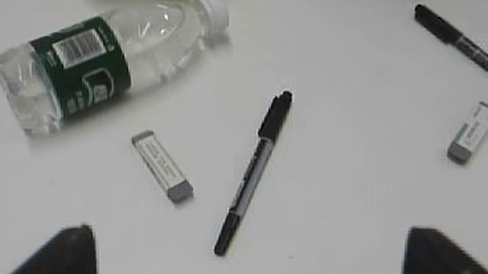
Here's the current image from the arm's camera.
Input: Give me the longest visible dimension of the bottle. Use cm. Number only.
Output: 17.3
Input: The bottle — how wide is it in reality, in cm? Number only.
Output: 5.9
